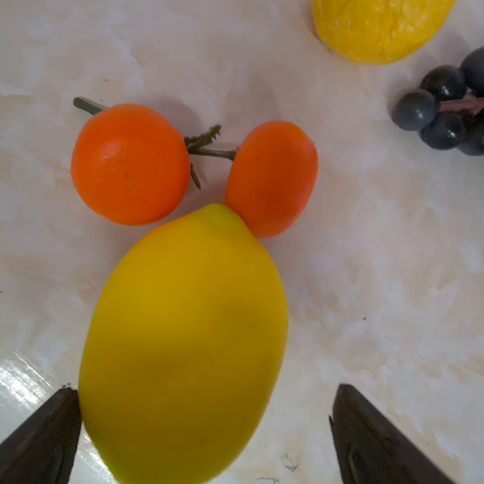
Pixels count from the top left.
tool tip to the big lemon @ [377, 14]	15.1cm
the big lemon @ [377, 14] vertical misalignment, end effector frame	10.6cm up
